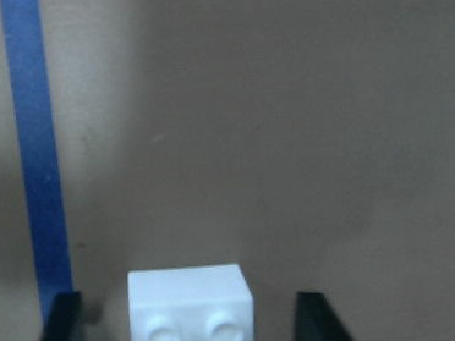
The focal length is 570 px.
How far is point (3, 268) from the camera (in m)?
0.17
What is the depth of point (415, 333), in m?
0.18
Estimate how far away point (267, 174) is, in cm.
16.9
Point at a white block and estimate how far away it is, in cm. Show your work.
Position in the image: (191, 314)
Opposite edges: (131, 336), (252, 333)
Size in pixels = √((252 - 131)² + (336 - 333)²) = 121 px
Real size ≈ 3.2 cm
Distance = focal length · real size / size in pixels = 570 · 3.2 / 121 = 15.1 cm
